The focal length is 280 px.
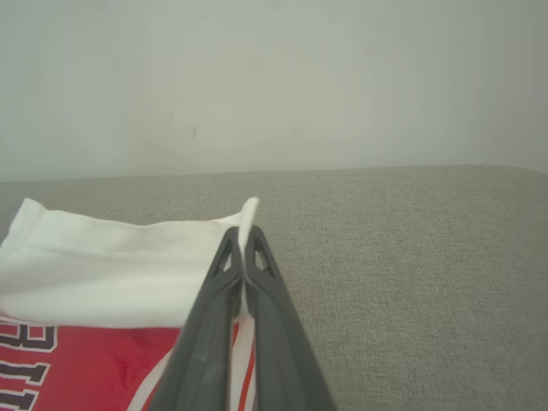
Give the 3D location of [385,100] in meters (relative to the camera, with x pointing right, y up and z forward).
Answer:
(0.164, 0.155, 0.438)

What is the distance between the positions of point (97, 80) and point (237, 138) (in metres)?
0.253

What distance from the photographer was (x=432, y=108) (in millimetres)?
437

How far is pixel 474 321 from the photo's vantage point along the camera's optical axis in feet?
0.565

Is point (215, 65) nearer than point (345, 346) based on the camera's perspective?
No

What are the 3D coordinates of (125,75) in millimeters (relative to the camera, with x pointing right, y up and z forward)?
(-240, 212, 455)

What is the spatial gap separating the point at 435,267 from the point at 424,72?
12.60 inches

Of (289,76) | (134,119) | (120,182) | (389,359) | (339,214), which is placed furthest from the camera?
(134,119)

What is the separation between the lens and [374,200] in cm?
28.6

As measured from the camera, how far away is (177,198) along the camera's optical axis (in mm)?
317

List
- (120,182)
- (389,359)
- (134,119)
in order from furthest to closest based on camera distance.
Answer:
(134,119), (120,182), (389,359)

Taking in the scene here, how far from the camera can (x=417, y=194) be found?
292 mm

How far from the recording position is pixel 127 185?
0.362 meters

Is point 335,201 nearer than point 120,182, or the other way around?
point 335,201

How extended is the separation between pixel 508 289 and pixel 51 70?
663 mm

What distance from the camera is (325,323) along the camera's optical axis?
17.4cm

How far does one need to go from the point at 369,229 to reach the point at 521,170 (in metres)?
0.244

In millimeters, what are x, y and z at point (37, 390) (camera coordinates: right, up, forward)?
(-137, -108, 142)

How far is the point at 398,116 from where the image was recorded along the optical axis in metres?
0.448

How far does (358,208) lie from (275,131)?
0.253m

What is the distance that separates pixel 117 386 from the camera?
14.3cm

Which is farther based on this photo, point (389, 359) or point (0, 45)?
point (0, 45)

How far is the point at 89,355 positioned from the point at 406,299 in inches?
8.08
